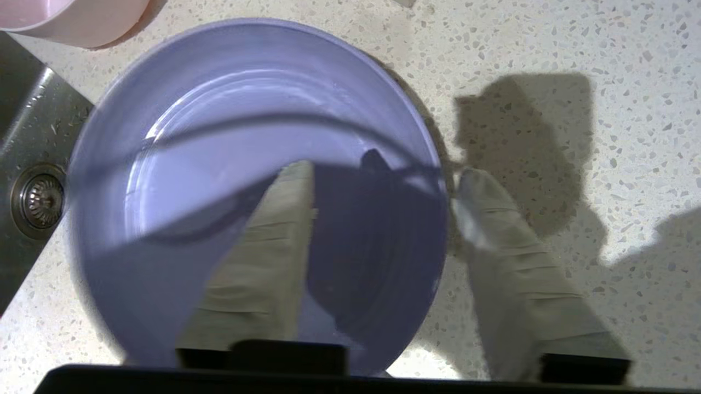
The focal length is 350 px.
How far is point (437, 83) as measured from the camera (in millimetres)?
199

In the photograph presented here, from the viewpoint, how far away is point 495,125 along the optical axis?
7.52 inches

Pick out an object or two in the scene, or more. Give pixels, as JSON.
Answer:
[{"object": "plate", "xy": [218, 136]}]

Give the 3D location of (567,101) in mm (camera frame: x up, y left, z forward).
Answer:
(51, -113, 184)

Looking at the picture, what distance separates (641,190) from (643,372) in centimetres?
8.8

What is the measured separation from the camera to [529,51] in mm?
190

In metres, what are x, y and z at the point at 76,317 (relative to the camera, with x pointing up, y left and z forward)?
(-0.078, 0.180, 0.228)

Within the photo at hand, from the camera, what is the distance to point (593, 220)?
0.584ft

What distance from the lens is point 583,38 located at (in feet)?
0.60

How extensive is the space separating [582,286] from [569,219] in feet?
0.11

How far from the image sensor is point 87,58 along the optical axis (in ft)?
0.87

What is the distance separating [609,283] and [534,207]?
0.05 metres

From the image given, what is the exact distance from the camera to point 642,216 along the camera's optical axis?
0.566 feet

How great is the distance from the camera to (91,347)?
223mm

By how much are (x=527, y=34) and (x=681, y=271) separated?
5.56 inches
